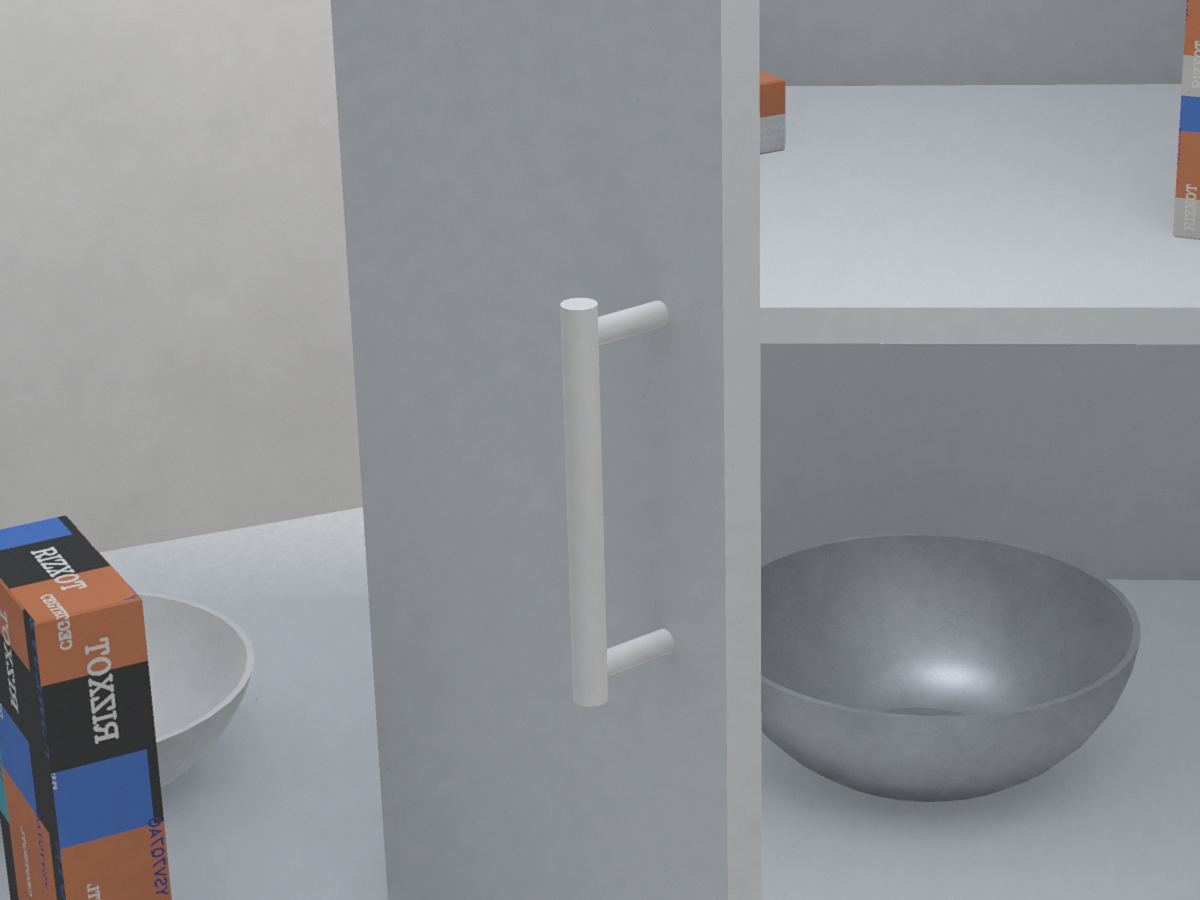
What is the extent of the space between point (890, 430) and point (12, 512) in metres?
0.605

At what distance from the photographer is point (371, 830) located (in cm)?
112.5

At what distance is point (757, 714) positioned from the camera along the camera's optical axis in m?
0.829

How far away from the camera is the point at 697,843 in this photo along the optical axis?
85.1 centimetres

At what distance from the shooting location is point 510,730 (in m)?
0.926

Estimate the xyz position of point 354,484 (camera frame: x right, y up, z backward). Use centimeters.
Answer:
(-15.6, -2.2, -170.3)

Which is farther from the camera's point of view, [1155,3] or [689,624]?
[1155,3]

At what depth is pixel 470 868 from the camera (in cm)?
97.3

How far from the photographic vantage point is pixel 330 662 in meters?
1.270

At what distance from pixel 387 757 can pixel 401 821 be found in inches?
1.00

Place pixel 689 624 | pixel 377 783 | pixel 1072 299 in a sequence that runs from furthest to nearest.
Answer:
pixel 377 783 > pixel 1072 299 > pixel 689 624

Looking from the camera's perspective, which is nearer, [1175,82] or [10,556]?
[10,556]

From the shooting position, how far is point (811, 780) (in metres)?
1.127

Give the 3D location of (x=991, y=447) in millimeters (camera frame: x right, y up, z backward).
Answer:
(187, 1, -1281)

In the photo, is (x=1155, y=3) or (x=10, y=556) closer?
(x=10, y=556)

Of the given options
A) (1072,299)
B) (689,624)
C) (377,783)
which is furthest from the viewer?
(377,783)

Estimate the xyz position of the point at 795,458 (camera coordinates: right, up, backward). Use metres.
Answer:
(0.094, -0.004, -1.290)

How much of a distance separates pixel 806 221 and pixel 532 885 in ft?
0.909

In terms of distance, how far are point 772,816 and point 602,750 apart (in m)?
0.235

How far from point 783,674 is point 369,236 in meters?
0.343

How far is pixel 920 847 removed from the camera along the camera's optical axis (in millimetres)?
1075

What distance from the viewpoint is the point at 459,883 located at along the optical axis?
3.224ft

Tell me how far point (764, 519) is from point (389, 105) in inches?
18.39
